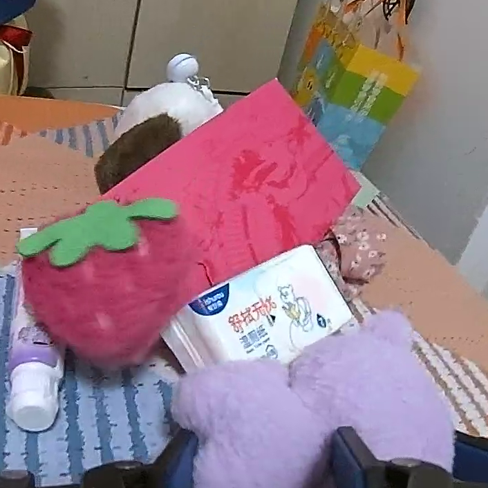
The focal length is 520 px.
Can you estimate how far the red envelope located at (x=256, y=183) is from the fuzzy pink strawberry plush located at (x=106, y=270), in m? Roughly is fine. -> 0.12
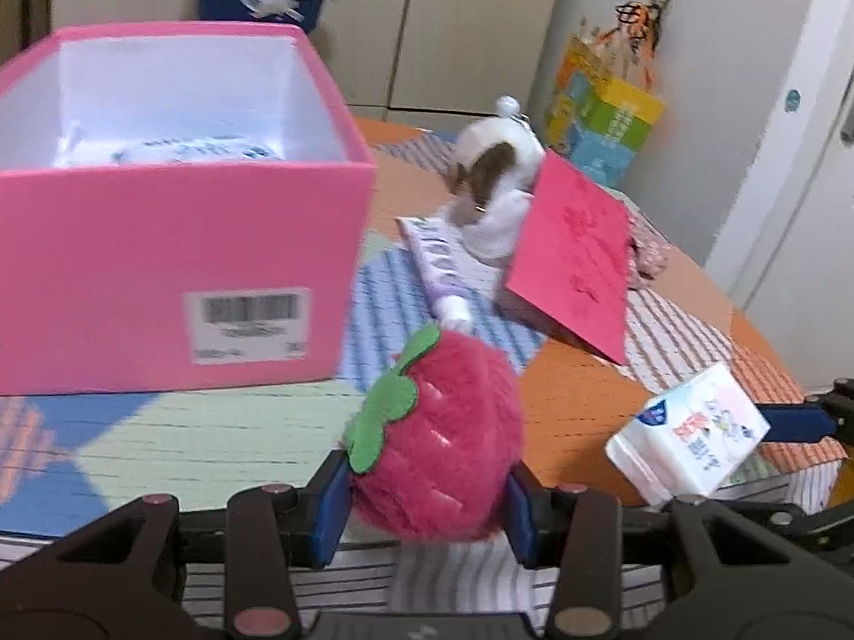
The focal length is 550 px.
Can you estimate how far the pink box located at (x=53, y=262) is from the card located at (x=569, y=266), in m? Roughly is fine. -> 0.28
